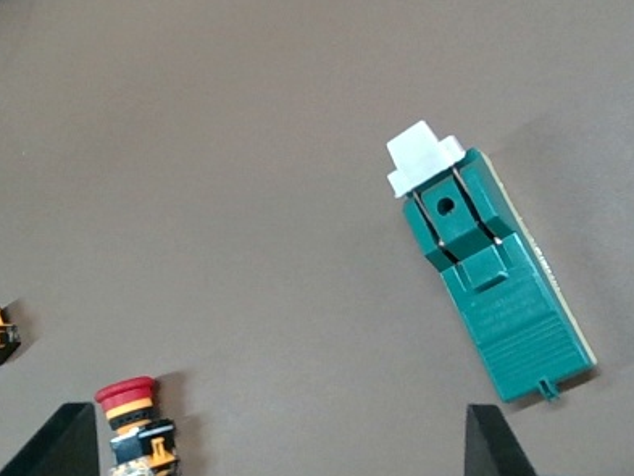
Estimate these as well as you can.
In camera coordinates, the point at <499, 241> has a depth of twelve inches.
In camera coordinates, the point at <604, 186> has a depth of twelve inches.
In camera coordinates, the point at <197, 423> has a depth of sixteen inches.
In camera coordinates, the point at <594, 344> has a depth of twelve inches.
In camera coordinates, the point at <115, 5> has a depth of twenty inches.
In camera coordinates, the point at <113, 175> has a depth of nineteen inches.
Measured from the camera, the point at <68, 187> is twenty inches away.
